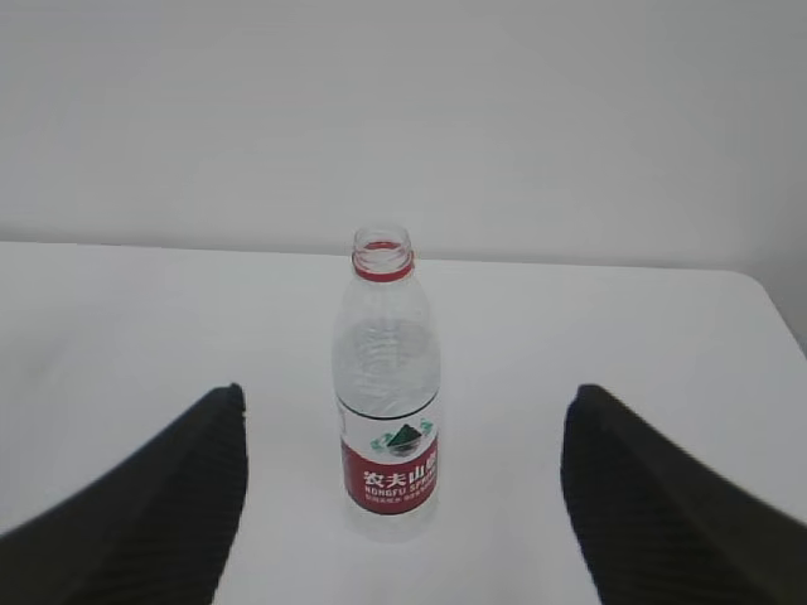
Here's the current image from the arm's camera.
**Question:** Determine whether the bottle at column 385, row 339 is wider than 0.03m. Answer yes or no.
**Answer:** Yes.

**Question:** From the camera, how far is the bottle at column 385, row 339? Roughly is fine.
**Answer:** Roughly 0.34m from the viewpoint.

